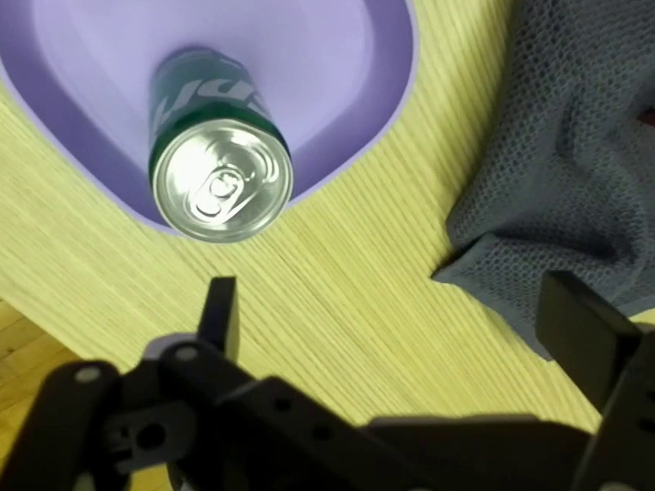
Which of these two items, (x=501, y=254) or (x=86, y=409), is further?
(x=501, y=254)

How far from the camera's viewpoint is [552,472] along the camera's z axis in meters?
0.090

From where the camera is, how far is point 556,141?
0.343 meters

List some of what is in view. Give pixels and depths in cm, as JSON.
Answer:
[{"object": "crumpled dark grey towel", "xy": [616, 163], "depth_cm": 37.2}, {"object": "green Sprite can", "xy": [220, 170], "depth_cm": 21.1}]

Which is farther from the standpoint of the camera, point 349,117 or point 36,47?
point 349,117

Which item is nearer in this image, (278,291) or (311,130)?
(311,130)

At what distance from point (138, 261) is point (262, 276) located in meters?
0.082

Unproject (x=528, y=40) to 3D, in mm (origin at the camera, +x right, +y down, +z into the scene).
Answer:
(110, -113, 319)

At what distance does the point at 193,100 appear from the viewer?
0.215m

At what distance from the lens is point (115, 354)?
14.88 inches

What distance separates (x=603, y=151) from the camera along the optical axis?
1.182 feet

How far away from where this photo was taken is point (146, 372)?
0.378ft

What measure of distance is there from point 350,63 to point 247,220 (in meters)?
0.136

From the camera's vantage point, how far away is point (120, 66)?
28.4 cm

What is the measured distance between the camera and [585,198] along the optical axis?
385mm

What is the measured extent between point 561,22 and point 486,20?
0.040m

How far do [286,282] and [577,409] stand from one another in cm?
33.3

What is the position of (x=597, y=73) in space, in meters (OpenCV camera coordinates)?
(0.147, -0.095, 0.319)
